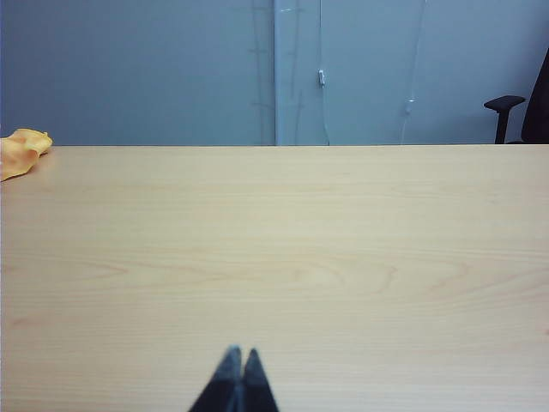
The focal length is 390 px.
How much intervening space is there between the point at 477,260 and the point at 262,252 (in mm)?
218

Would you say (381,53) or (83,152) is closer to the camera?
(83,152)

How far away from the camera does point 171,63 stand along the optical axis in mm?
1668

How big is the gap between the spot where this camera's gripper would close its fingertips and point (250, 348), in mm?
216

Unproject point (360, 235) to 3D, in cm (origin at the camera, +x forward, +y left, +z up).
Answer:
(43.8, -8.9, -3.2)

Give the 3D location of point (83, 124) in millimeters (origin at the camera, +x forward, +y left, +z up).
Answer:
(1791, 906, 380)

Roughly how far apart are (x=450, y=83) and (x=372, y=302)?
1.63m

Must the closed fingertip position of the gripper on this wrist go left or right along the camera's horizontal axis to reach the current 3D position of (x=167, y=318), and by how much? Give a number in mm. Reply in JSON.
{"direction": "left", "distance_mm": 87}

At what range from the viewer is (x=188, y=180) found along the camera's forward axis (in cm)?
57.9

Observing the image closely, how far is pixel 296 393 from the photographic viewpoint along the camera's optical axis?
26.5 cm

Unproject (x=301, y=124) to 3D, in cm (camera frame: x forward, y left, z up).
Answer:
(178.7, -9.1, 37.8)

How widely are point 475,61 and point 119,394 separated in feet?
6.00

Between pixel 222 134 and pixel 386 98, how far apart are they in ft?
2.48

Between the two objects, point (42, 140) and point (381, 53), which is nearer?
point (42, 140)

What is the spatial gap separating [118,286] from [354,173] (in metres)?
0.37

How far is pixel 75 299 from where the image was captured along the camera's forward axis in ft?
1.15

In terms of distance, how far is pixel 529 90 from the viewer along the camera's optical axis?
1708 millimetres

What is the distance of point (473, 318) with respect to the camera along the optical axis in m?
0.32

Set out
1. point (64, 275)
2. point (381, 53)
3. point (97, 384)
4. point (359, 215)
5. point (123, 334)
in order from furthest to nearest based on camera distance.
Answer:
point (381, 53) > point (359, 215) > point (64, 275) > point (123, 334) > point (97, 384)

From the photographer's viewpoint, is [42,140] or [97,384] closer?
[97,384]

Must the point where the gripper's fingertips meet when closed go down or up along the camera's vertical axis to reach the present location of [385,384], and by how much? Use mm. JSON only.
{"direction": "down", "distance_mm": 85}

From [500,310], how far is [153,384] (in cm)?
28.4

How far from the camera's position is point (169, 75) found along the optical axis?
66.60 inches

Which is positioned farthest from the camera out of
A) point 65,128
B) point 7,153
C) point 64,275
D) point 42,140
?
point 65,128

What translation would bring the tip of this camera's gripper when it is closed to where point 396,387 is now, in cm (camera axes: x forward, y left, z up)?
(17.3, -8.8, -8.6)

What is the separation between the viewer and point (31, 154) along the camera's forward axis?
602 millimetres

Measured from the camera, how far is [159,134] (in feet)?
5.96
